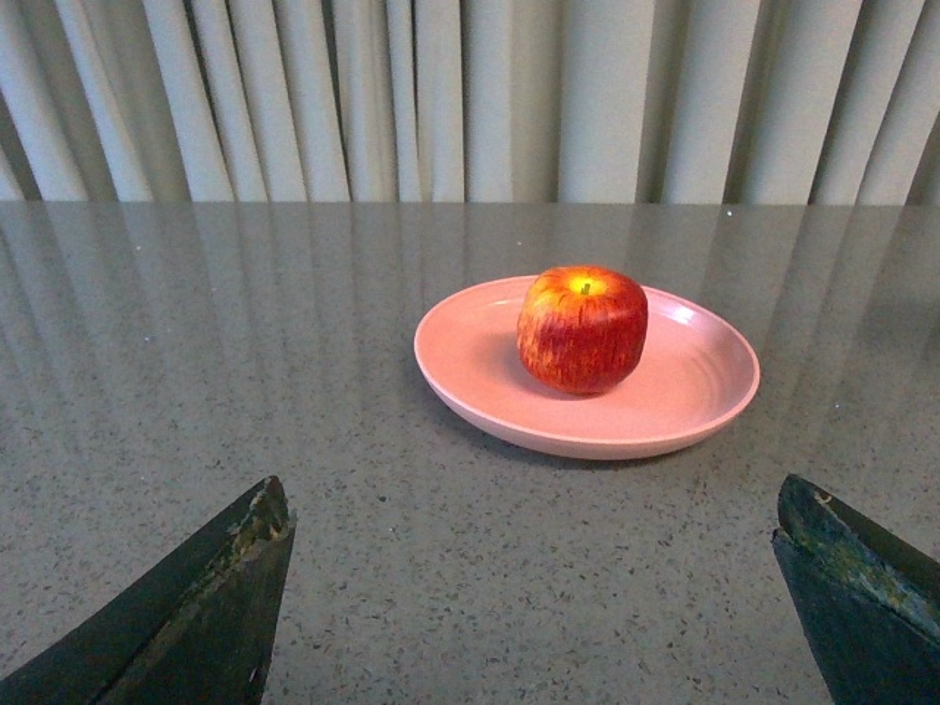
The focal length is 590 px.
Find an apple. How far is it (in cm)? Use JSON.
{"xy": [582, 323], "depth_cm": 29.4}
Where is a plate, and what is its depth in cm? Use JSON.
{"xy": [693, 381], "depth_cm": 34.3}
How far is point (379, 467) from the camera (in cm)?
28.6
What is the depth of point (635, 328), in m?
0.301
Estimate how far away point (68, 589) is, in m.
0.222
